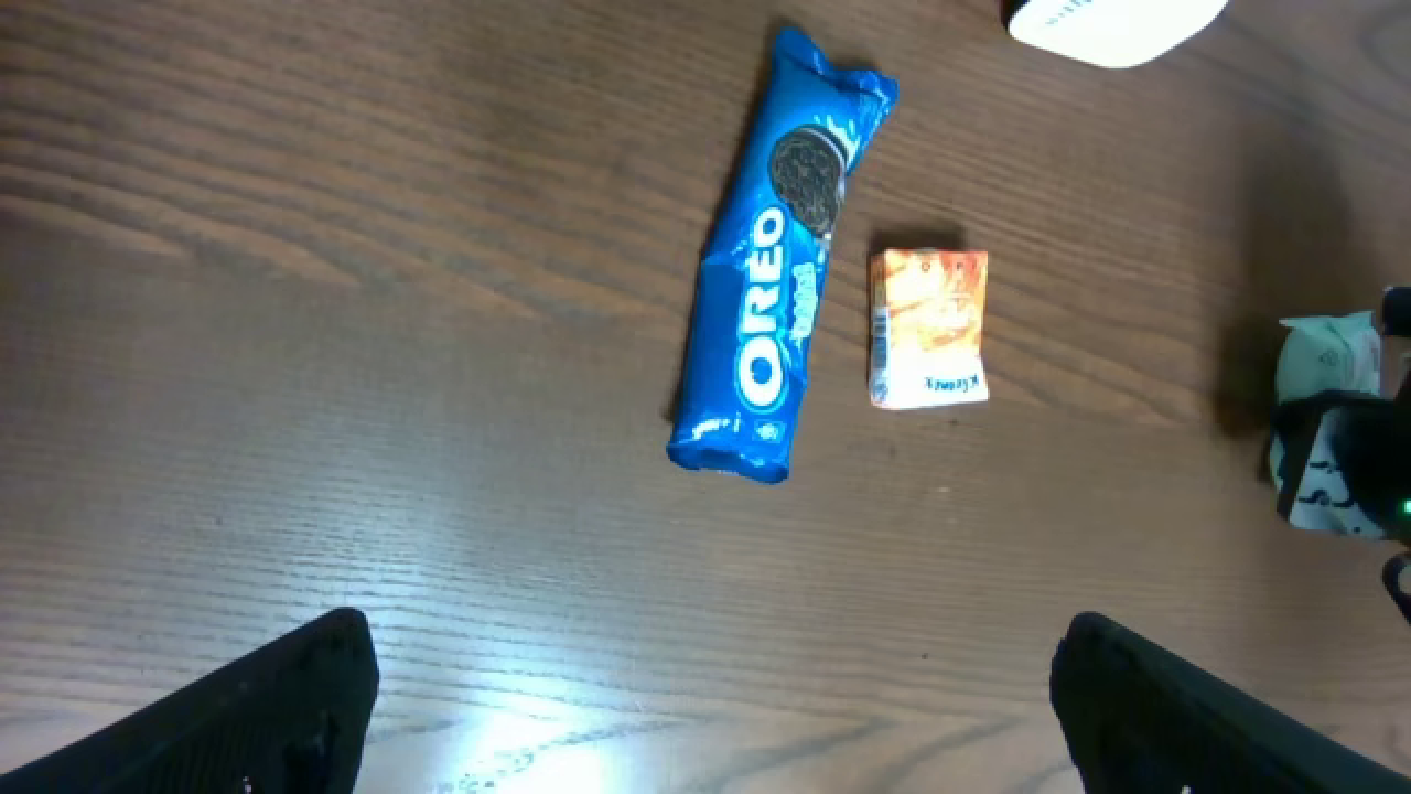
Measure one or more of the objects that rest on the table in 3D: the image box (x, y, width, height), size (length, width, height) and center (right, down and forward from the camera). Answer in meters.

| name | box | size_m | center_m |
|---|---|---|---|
| blue Oreo cookie pack | [668, 29, 229, 454] | [0.193, 0.058, 0.034] | [0.031, -0.061, 0.321] |
| small orange white packet | [869, 249, 121, 161] | [0.072, 0.054, 0.032] | [0.102, -0.033, 0.345] |

